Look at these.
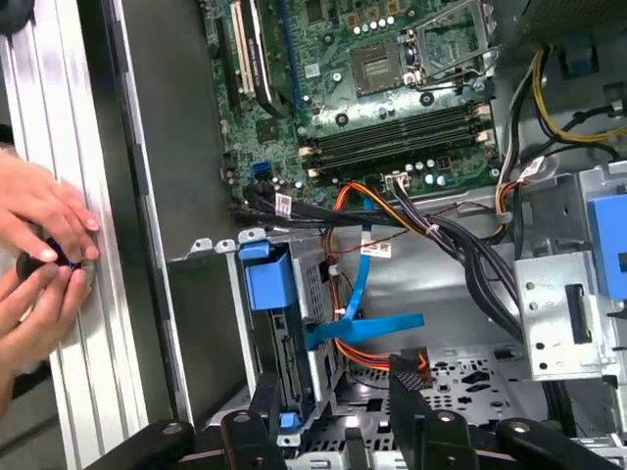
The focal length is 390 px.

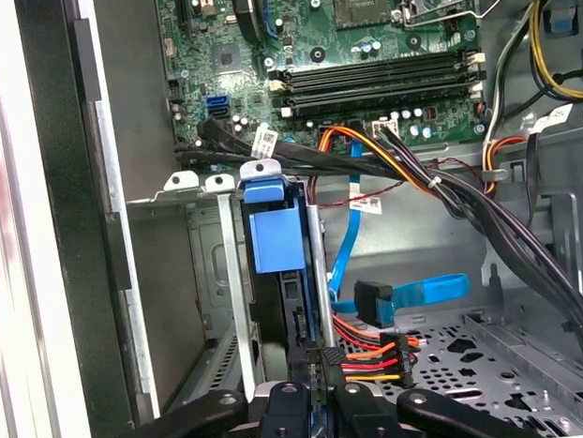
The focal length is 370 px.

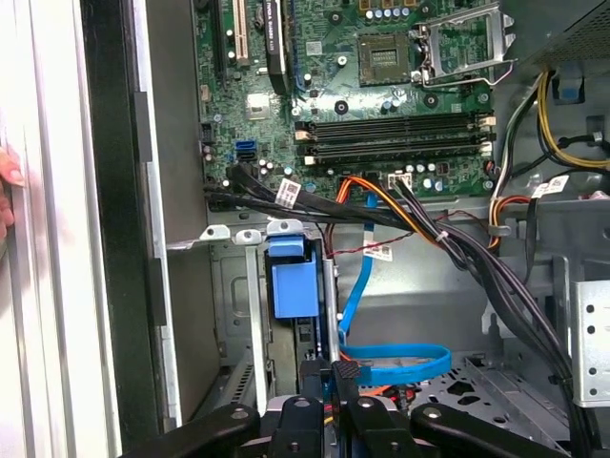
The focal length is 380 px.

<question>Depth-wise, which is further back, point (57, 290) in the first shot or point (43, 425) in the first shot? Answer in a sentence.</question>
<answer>Between point (57, 290) in the first shot and point (43, 425) in the first shot, the object deeper in the scene is point (43, 425) in the first shot.</answer>
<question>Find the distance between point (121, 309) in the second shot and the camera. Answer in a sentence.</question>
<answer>The range from the camera to point (121, 309) in the second shot is 14.9 centimeters.</answer>
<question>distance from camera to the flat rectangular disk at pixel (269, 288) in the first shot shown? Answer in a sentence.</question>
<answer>The range from the camera to the flat rectangular disk at pixel (269, 288) in the first shot shown is 22.7 centimeters.</answer>
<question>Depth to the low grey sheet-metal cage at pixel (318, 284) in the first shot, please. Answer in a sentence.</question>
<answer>The depth of the low grey sheet-metal cage at pixel (318, 284) in the first shot is 27.6 centimeters.</answer>
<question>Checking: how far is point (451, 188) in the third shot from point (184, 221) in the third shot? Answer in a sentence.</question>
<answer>The segment joining point (451, 188) in the third shot and point (184, 221) in the third shot has a length of 21.6 centimeters.</answer>
